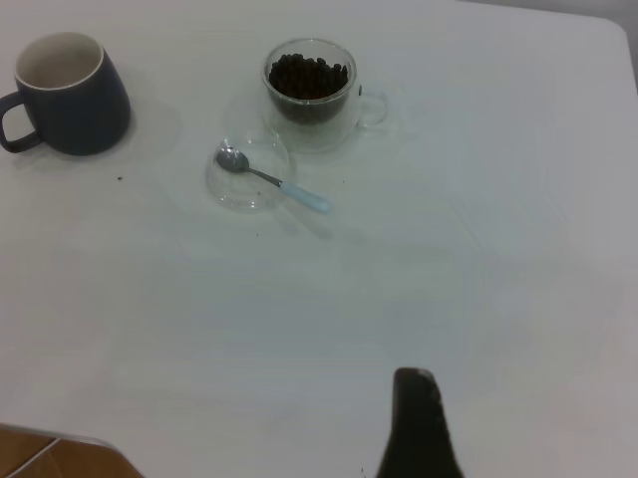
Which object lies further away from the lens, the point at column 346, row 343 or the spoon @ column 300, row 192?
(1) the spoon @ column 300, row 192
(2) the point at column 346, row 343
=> 1
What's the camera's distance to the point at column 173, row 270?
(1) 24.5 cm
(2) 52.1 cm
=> 2
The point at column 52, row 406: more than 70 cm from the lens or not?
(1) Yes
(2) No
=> 2
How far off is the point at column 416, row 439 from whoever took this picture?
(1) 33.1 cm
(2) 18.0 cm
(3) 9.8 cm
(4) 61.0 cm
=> 3
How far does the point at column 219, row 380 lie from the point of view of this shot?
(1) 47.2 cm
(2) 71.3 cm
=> 1
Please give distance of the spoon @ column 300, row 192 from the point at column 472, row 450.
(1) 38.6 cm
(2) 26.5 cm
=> 2
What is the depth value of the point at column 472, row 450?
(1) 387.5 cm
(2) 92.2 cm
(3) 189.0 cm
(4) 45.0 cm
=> 4
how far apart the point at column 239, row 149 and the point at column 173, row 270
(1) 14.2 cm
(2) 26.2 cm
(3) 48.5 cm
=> 1
